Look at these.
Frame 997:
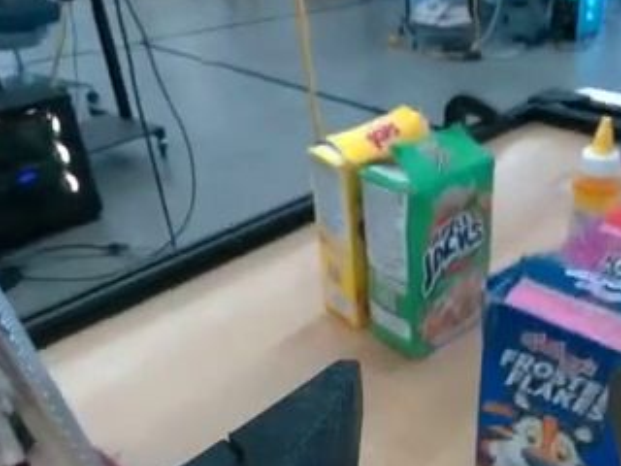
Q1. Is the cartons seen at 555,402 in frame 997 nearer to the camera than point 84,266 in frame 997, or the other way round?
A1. Weighing point 84,266 in frame 997 against the cartons seen at 555,402 in frame 997 for camera distance, the nearer is the cartons seen at 555,402 in frame 997.

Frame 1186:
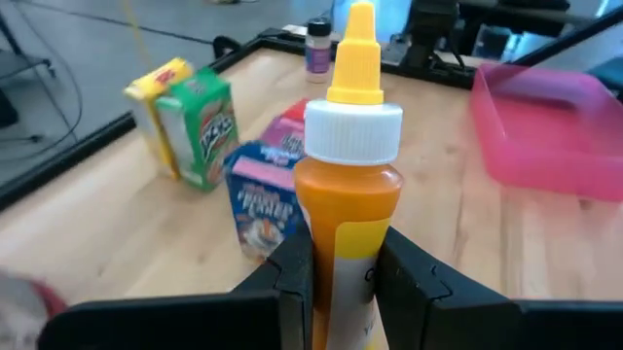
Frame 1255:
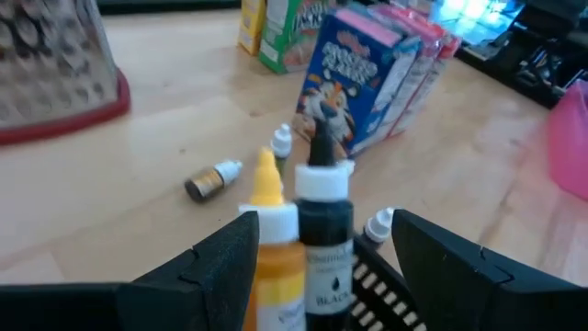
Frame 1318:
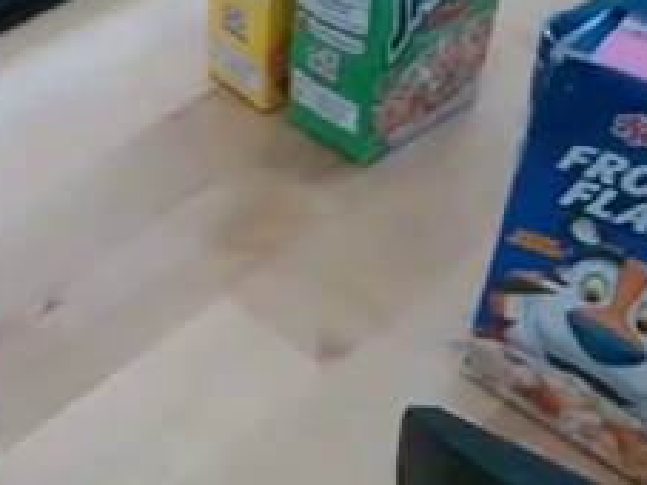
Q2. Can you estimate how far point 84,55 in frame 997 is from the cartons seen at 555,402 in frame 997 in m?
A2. Straight-line distance, the cartons seen at 555,402 in frame 997 to point 84,55 in frame 997: 4.10 m.

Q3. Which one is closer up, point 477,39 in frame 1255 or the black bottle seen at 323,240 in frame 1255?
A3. The nearer to the camera, of point 477,39 in frame 1255 and the black bottle seen at 323,240 in frame 1255, is the black bottle seen at 323,240 in frame 1255.

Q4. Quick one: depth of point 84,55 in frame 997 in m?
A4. The distance from the camera to point 84,55 in frame 997 is 3.95 m.

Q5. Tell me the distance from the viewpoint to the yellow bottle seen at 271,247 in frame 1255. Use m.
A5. Along the camera's viewing axis, the yellow bottle seen at 271,247 in frame 1255 is 0.12 m out.

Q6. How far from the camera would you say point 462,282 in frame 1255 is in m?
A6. Along the camera's viewing axis, point 462,282 in frame 1255 is 0.07 m out.

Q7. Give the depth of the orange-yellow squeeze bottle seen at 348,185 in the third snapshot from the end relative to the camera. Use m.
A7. The orange-yellow squeeze bottle seen at 348,185 in the third snapshot from the end lies at roughly 0.08 m from the camera.

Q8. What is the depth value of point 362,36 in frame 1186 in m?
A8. Seen from the camera, point 362,36 in frame 1186 lies at a depth of 0.08 m.

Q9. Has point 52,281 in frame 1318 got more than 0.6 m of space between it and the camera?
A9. no

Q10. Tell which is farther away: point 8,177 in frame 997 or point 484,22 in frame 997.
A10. Of point 8,177 in frame 997 and point 484,22 in frame 997, the more remote from the camera is point 484,22 in frame 997.

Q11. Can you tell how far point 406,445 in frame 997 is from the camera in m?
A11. From the lens, point 406,445 in frame 997 is about 0.33 m away.

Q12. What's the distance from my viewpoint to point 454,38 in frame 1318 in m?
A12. Relative to the camera, point 454,38 in frame 1318 sits at a depth of 0.38 m.

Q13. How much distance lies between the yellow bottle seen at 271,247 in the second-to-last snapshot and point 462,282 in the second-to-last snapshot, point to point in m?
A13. The direct distance between the yellow bottle seen at 271,247 in the second-to-last snapshot and point 462,282 in the second-to-last snapshot works out to 0.07 m.

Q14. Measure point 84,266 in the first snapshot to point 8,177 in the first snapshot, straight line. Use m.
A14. Straight-line distance, point 84,266 in the first snapshot to point 8,177 in the first snapshot: 0.47 m.

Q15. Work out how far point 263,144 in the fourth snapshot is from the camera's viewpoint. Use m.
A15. Measured from the camera, point 263,144 in the fourth snapshot is 0.39 m away.

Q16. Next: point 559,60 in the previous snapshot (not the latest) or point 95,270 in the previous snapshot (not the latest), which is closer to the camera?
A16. Between point 559,60 in the previous snapshot (not the latest) and point 95,270 in the previous snapshot (not the latest), the one closer to the camera is point 95,270 in the previous snapshot (not the latest).

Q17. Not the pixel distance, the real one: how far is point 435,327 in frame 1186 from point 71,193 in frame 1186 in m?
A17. The straight-line distance between point 435,327 in frame 1186 and point 71,193 in frame 1186 is 0.46 m.

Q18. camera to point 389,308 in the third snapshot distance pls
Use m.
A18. Along the camera's viewing axis, point 389,308 in the third snapshot is 0.15 m out.

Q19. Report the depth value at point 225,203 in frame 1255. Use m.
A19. By my estimate, point 225,203 in frame 1255 is 0.23 m from the camera.

